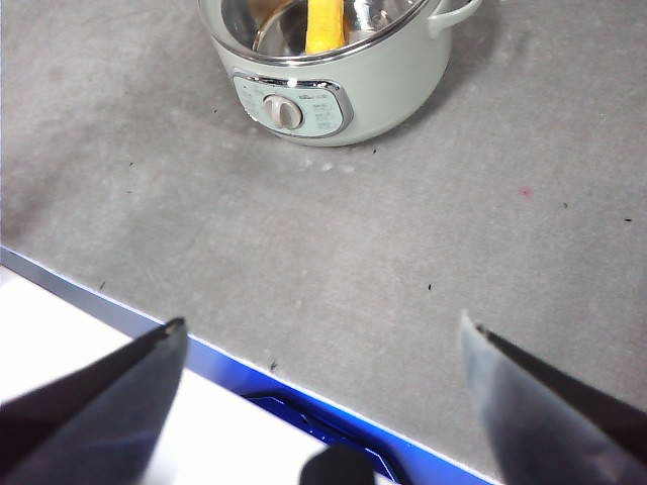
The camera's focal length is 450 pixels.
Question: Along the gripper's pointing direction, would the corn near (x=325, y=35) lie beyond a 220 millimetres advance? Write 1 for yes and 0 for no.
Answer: 1

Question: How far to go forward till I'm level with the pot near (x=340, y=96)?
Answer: 31.7 centimetres

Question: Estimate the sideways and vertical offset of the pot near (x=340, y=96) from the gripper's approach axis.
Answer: 0.9 centimetres right, 4.5 centimetres up

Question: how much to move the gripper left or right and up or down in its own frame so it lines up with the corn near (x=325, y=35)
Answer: 0.6 centimetres left, 9.9 centimetres up

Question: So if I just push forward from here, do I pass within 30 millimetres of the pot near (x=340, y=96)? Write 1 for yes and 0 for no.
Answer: 0

